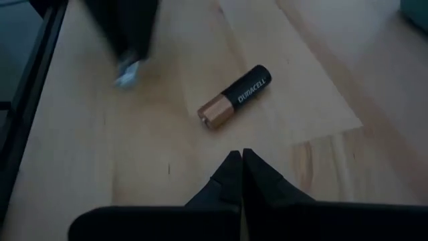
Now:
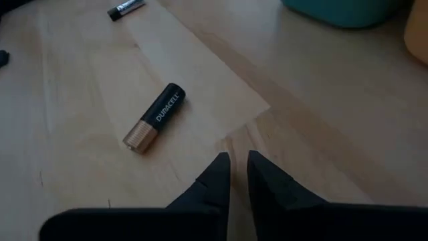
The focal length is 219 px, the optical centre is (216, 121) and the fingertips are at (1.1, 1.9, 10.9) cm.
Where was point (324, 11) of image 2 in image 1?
out of view
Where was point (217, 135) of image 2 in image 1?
[295, 137]
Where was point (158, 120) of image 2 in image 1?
[239, 101]
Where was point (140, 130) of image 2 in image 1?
[218, 104]
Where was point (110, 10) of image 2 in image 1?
out of view
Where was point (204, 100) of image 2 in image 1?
[288, 95]
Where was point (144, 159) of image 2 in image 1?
[214, 136]
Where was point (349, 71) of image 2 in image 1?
out of view
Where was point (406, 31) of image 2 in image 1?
out of view
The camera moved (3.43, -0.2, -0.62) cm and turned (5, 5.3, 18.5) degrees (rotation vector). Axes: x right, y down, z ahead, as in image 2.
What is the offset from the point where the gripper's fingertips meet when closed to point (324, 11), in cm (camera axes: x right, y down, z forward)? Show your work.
Match in image 1: out of view, so can't triangulate
Depth ≈ 14.9 cm
Right of the camera ≈ 7.5 cm
Down from the camera ≈ -7.6 cm
From the fingertips = (right, down, depth) − fingertips = (7.5, -7.6, 14.9) − (1.1, 1.9, 10.9) = (6.4, -9.5, 4.0) cm
Between the fingers? no
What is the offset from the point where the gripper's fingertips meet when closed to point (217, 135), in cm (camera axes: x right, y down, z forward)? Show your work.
Match in image 1: (295, 137)
Lens distortion: small
Without the rotation = (295, 137) rotated by (-5, -5.3, -18.5) degrees = (277, 133)
Shift in x = 277 − 217 = 60 px
Pixels from centre = 277 − 216 = 61 px
Depth = (focal length × move right − pixels from centre × move ahead) / shift = (219 × 3.43 − 61 × (-0.62)) / 60 = (751.17 − (-37.82)) / 60 = 788.99 / 60 = 13.1 cm
Right of the camera = (x − centre x) × depth / focal length = (217 − 216) × 13.1 / 219 = 0.1 cm
Down from the camera = (y − centre y) × depth / focal length = (135 − 121) × 13.1 / 219 = 0.8 cm
From the fingertips = (right, down, depth) − fingertips = (0.1, 0.8, 13.1) − (1.1, 1.9, 10.9) = (-1.0, -1.1, 2.2) cm
Between the fingers? no
